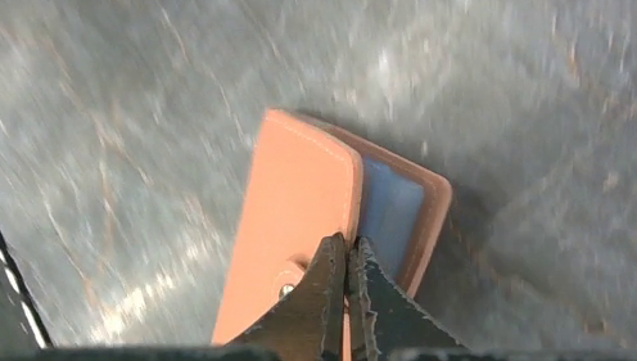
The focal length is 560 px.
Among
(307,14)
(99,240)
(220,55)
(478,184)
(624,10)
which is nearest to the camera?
(624,10)

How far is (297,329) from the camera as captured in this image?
0.277 feet

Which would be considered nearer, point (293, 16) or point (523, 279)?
point (523, 279)

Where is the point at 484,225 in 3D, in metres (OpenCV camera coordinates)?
(0.053, 0.014, 0.174)

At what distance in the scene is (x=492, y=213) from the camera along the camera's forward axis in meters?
0.17

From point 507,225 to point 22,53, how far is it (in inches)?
9.89

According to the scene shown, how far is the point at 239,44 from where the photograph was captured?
0.720 ft

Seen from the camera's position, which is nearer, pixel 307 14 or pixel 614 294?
pixel 614 294

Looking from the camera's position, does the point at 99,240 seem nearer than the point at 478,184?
No

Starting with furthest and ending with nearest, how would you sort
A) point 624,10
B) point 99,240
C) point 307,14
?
point 99,240 > point 307,14 > point 624,10

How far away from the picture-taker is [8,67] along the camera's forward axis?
11.59 inches

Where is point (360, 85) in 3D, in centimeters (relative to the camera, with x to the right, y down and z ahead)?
(1.5, -3.3, 19.4)

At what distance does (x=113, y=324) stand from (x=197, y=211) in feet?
0.25

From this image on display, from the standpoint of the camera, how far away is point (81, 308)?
0.905 feet

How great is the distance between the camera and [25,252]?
296 mm

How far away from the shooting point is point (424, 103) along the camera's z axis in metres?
0.18

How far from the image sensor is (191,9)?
0.756 feet

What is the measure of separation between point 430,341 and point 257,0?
0.17m

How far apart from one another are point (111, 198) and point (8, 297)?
99 millimetres

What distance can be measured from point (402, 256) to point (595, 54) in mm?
81

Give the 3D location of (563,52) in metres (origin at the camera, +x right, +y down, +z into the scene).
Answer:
(0.073, -0.038, 0.160)

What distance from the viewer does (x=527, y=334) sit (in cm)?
16.9
